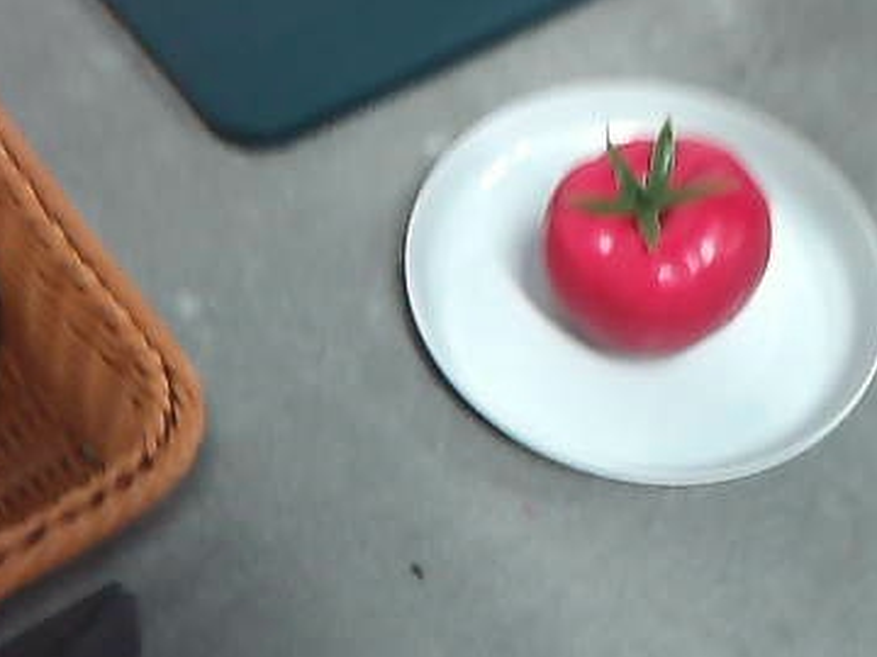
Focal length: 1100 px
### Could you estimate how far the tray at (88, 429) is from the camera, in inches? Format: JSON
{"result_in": 14.1}

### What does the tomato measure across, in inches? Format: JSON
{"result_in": 3.2}

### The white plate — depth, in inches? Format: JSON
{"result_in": 16.1}

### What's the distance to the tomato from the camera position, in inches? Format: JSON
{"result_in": 15.4}

